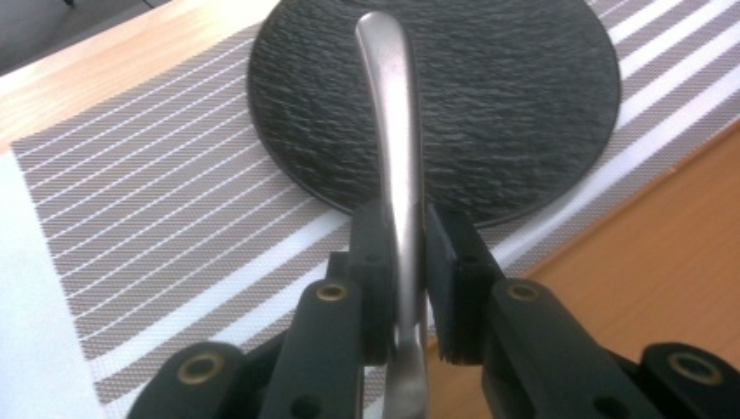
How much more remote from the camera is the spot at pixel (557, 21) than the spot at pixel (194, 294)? approx. 38mm
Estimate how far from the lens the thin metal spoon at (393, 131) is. approx. 96mm
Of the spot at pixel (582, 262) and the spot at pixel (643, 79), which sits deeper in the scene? the spot at pixel (643, 79)
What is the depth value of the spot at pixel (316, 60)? approx. 230mm
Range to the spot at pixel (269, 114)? approx. 208mm
